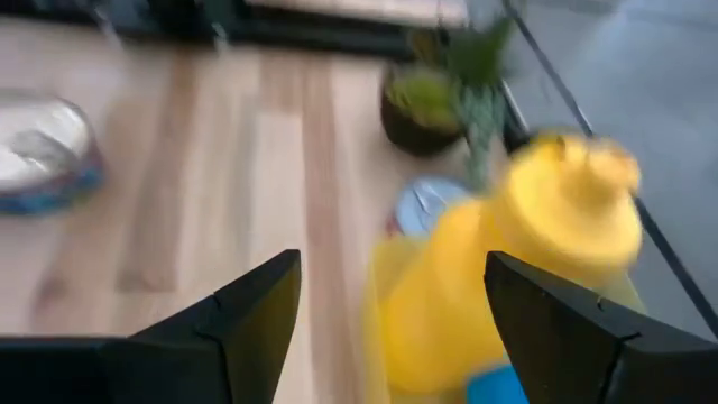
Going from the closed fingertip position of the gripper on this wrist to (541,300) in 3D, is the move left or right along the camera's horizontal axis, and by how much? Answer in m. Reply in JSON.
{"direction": "right", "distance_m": 0.029}

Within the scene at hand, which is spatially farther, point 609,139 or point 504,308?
point 609,139

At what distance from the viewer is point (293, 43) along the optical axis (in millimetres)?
431

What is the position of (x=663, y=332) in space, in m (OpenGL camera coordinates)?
(0.052, -0.022, -0.062)

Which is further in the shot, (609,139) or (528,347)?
(609,139)

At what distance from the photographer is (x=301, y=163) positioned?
0.343m

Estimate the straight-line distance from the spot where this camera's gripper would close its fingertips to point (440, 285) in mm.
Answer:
68

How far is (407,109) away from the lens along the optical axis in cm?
32.1

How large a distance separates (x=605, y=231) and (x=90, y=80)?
427 millimetres

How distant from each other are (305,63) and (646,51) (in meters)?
3.238

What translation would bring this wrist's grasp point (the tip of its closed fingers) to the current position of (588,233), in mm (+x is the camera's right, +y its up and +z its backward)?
(64, 9, -9)

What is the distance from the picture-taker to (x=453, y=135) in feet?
1.095

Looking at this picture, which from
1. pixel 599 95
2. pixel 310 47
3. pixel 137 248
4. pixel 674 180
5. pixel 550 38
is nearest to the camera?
pixel 137 248

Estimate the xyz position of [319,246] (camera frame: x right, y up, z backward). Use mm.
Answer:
(-32, -35, -299)

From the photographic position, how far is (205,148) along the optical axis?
13.01 inches

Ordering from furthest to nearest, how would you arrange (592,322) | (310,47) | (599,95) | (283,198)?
(599,95) → (310,47) → (283,198) → (592,322)

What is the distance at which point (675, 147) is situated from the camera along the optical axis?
2027 mm

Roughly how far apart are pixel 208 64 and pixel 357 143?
0.608 feet

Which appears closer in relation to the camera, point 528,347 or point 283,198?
point 528,347

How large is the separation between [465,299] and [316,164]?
22.0 centimetres

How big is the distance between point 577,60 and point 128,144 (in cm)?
277.7

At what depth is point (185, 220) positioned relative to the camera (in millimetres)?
287

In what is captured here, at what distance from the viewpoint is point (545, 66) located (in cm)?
223.6

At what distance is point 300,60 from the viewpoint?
43.0cm

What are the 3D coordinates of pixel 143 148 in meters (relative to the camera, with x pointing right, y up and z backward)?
(-0.188, 0.048, -0.317)

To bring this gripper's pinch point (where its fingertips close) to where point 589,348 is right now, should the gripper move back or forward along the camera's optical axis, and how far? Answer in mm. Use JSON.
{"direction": "back", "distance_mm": 44}

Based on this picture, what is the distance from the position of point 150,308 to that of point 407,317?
17.4 cm
